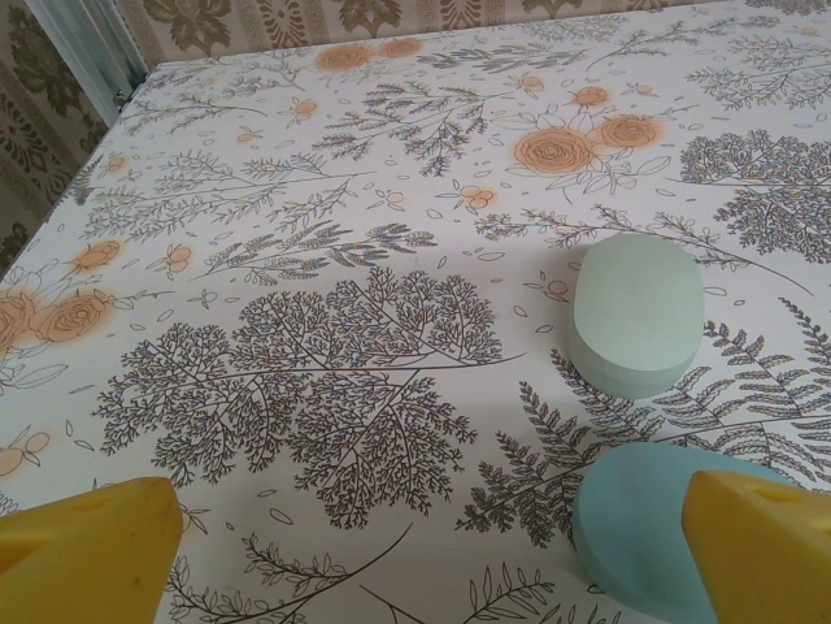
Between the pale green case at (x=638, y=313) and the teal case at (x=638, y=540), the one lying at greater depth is the pale green case.
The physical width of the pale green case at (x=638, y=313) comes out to 0.040 m.
